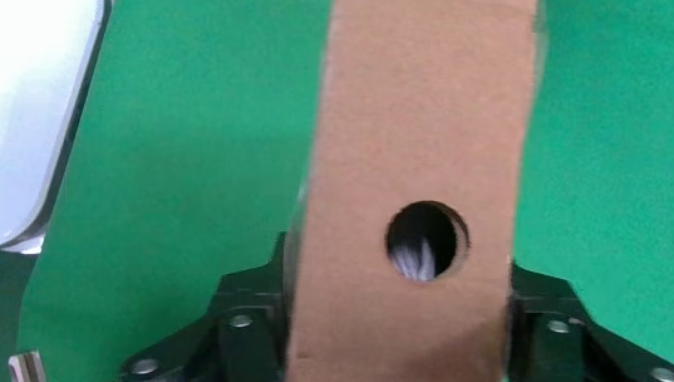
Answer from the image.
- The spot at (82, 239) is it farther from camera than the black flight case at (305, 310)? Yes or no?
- Not found.
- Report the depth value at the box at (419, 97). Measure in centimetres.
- Roughly 13.3 centimetres.
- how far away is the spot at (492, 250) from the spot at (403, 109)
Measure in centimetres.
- Roughly 4.0 centimetres.
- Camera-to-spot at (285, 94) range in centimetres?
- Roughly 41.6 centimetres.
